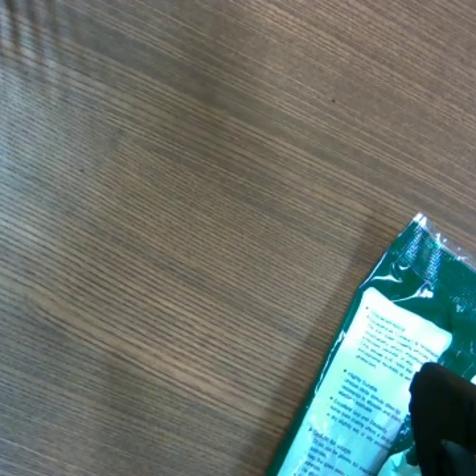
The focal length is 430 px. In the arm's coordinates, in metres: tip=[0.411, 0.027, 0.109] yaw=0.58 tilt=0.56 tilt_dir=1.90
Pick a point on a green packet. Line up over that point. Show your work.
Green packet: pixel (438, 311)
Spot straight below the gripper: (150, 326)
Error right in the picture: about 0.153 m
Error up in the picture: about 0.007 m
Picture right, in the arm's axes = (cos(yaw), sin(yaw)) = (cos(0.58), sin(0.58)) = (0.836, 0.548)
Picture up, in the arm's axes = (-sin(yaw), cos(yaw)) = (-0.548, 0.836)
Move = error right * picture right + error up * picture up = 0.153 * (0.836, 0.548) + 0.007 * (-0.548, 0.836) = (0.124, 0.090) m
Target = tip + move = (0.411, 0.027) + (0.124, 0.090) = (0.535, 0.117) m
Length of the move = sqrt(0.124^2 + 0.090^2) = 0.153 m
Already lined up (within 0.02 m)? 0.153 >= 0.02, so no
